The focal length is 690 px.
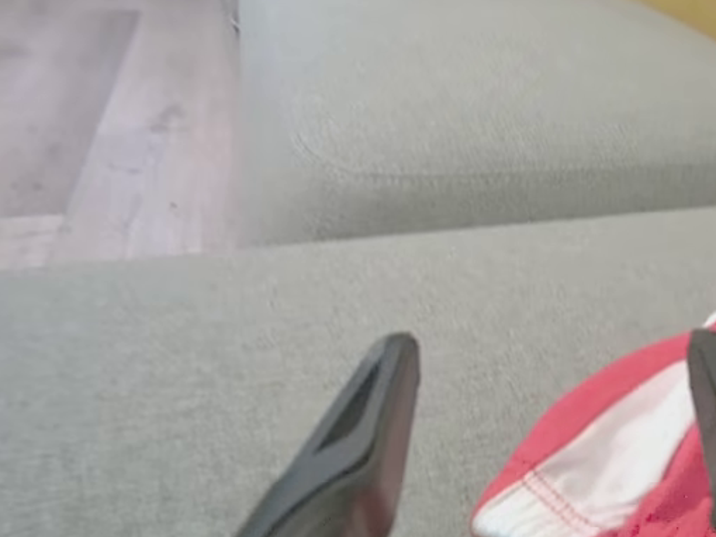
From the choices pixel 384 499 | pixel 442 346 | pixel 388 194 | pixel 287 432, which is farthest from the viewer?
pixel 388 194

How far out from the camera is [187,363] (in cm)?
23.8

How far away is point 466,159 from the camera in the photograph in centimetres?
48.2

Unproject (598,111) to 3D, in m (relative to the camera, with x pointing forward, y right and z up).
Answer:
(0.525, 0.188, 0.127)

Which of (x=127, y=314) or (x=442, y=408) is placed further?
(x=127, y=314)

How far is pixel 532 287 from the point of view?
27.2 cm

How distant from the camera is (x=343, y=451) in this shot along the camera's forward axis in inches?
3.16

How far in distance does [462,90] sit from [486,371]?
1.201 ft

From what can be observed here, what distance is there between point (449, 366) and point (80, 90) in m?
1.510

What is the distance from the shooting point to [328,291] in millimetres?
277

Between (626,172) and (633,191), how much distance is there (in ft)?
0.052

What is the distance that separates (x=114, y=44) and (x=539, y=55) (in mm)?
1495

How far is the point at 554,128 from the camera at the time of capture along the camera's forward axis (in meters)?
0.506

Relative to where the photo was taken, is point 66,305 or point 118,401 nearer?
point 118,401

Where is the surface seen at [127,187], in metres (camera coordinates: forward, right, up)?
(1.211, -0.347, 0.125)

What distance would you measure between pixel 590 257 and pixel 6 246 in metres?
0.951

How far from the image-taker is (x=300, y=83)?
60.3 cm

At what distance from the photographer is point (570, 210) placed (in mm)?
485

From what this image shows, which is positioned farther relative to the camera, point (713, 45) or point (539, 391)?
point (713, 45)

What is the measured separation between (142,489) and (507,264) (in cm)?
16.4

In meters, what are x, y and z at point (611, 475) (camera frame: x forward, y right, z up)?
(0.146, 0.056, -0.047)

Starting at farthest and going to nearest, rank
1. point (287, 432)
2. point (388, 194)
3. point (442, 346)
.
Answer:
1. point (388, 194)
2. point (442, 346)
3. point (287, 432)

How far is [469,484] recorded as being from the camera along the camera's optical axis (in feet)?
0.594
